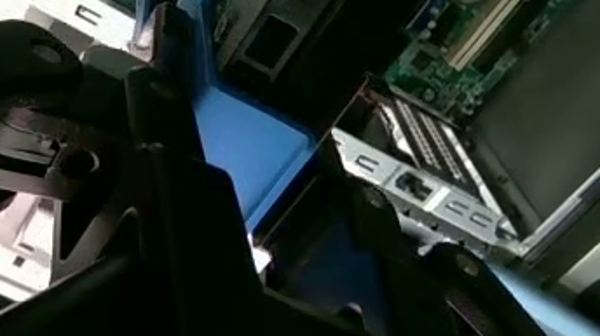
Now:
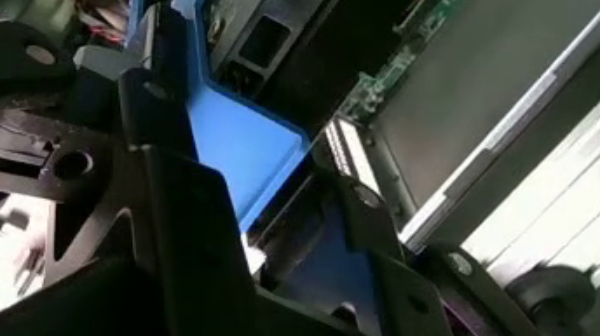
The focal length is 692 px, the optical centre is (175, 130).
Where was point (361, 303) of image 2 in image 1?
on the gripper
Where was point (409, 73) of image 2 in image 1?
[508, 76]
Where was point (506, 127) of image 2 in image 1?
out of view
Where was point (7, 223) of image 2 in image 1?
hidden
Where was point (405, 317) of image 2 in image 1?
on the gripper
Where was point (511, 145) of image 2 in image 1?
out of view
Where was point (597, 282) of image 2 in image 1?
out of view
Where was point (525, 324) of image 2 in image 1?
on the gripper
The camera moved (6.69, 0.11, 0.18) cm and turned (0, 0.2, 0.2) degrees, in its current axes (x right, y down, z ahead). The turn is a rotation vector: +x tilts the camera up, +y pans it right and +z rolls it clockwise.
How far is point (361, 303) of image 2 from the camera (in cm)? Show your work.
Match in image 1: it moves with the camera, so can't triangulate
Depth ≈ 10.0 cm
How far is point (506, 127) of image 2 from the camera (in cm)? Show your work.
Match in image 1: out of view, so can't triangulate
Depth ≈ 31.8 cm
